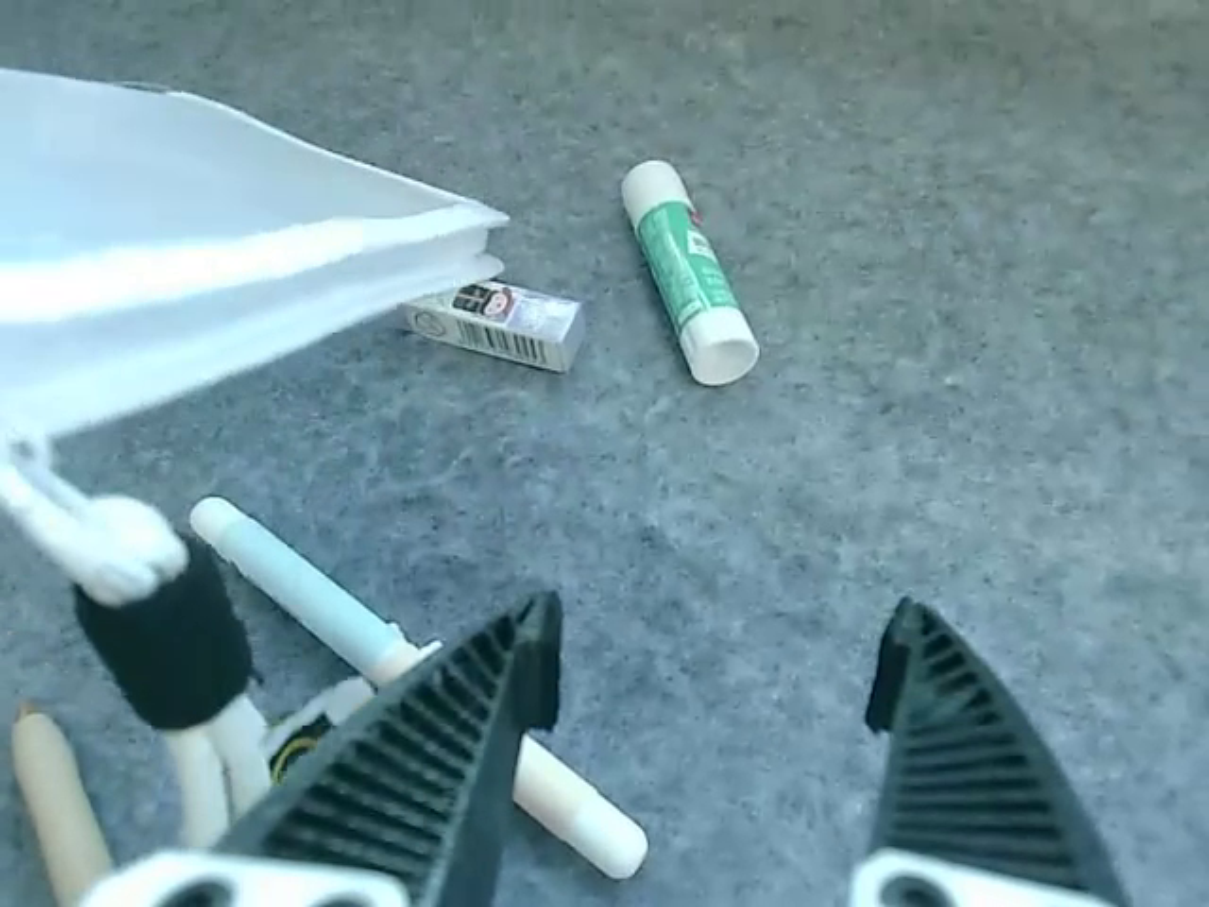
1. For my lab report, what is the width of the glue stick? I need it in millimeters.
19
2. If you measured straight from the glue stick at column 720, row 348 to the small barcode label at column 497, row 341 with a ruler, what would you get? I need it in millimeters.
65
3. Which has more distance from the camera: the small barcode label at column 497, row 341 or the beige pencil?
small barcode label
